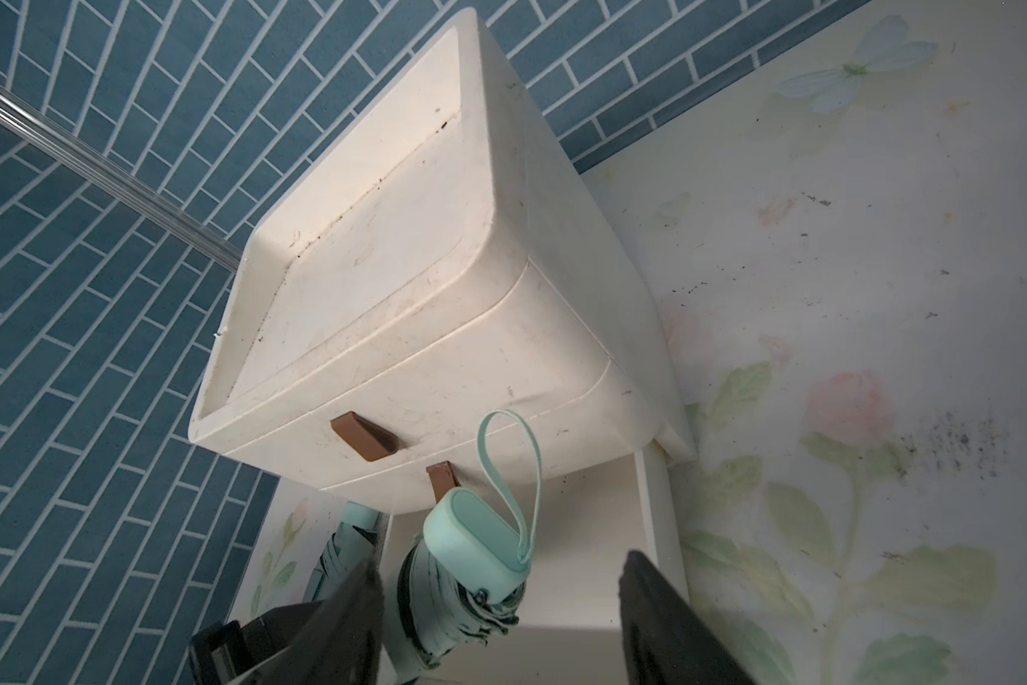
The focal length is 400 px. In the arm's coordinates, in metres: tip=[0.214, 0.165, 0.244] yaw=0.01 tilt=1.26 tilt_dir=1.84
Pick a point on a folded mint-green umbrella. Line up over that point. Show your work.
Folded mint-green umbrella: pixel (468, 552)
Spot straight below the gripper: (740, 655)
Offset right in the picture ≈ -0.072 m
Offset up in the picture ≈ 0.030 m
Picture right, in the arm's axes = (cos(yaw), sin(yaw)) = (cos(0.01), sin(0.01)) = (1.000, 0.010)
Picture up, in the arm's axes = (-sin(yaw), cos(yaw)) = (-0.010, 1.000)
Move = offset right * picture right + offset up * picture up = -0.072 * (1.000, 0.010) + 0.030 * (-0.010, 1.000) = (-0.072, 0.029) m
Goal = tip + move = (0.214, 0.165) + (-0.072, 0.029) = (0.142, 0.194) m
Length of the move = sqrt((-0.072)^2 + 0.029^2) = 0.078 m
Lined up before the move (within 0.02 m)? 0.078 >= 0.02, so no
